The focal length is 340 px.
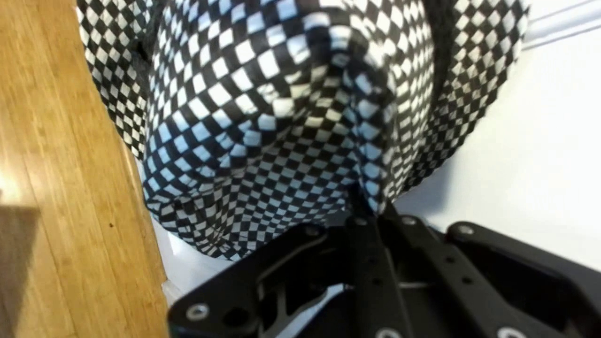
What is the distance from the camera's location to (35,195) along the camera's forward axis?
1062mm

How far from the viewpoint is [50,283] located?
1.072 metres

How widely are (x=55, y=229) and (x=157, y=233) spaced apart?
29.9cm

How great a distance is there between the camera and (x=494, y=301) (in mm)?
79

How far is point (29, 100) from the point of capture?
1.067m

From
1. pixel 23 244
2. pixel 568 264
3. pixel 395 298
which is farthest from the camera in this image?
pixel 23 244

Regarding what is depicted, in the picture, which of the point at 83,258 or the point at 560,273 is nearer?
the point at 560,273

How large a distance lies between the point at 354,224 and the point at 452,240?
0.111 ft

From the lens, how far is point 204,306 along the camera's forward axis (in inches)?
3.39

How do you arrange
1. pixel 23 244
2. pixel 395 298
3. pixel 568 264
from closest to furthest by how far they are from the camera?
pixel 395 298 < pixel 568 264 < pixel 23 244

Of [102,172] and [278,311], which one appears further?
[102,172]

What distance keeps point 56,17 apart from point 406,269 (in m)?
1.415

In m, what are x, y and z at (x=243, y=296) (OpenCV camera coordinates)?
(-0.016, 0.033, 0.090)

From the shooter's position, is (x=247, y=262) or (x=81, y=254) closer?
(x=247, y=262)

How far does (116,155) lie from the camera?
119.8cm

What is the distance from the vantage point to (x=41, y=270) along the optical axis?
41.71 inches

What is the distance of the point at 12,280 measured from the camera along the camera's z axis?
3.348 feet

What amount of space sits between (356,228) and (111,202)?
125.4 cm

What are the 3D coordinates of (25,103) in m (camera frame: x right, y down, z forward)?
(-0.857, -0.208, 1.060)

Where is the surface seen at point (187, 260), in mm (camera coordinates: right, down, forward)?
(-329, 252, 971)

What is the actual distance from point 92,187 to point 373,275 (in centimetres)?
128.1

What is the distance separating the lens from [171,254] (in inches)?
43.76

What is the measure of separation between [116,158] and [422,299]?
1.301m
